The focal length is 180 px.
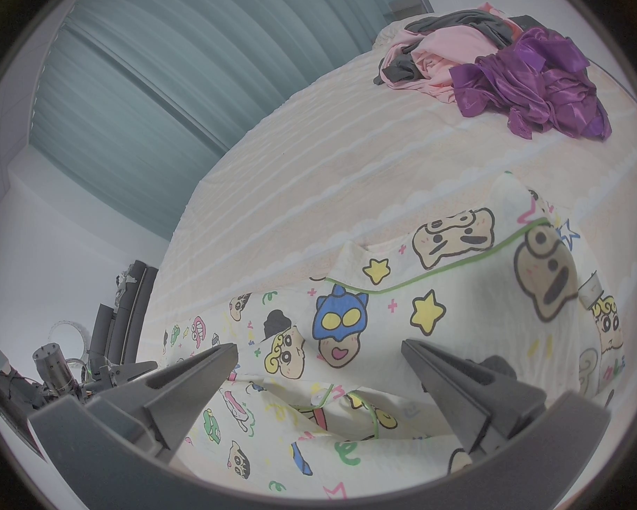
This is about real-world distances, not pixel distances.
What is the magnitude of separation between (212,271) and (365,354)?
323mm

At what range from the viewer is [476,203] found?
0.12m

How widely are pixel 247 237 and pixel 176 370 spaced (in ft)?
0.85

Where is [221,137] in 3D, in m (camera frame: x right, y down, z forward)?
(-0.755, -0.922, 1.151)

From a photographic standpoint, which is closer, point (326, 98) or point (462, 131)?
point (462, 131)

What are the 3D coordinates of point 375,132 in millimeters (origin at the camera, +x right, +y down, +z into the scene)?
(86, -181, 232)

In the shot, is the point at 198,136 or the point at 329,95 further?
the point at 198,136

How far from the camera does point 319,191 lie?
0.24 metres

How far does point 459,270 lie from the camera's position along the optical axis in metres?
0.09

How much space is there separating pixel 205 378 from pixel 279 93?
1499 millimetres

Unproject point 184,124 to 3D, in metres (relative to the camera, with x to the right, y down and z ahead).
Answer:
(-1.024, -1.001, 0.991)

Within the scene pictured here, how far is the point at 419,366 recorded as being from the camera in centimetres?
7.0

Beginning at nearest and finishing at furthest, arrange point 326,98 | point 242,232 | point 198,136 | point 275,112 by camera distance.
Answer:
point 242,232
point 326,98
point 275,112
point 198,136

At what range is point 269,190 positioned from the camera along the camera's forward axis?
0.33 m

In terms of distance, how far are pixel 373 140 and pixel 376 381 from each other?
0.27m

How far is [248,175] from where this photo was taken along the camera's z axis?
46.4 centimetres

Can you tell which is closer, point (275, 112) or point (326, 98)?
point (326, 98)

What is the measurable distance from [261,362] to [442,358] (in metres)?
0.14

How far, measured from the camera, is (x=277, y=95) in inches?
38.72

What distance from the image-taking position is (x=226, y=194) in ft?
1.67

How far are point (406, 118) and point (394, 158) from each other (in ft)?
0.31

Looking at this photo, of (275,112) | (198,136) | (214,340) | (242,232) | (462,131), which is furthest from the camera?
(198,136)

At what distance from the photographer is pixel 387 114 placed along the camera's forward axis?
0.24 meters
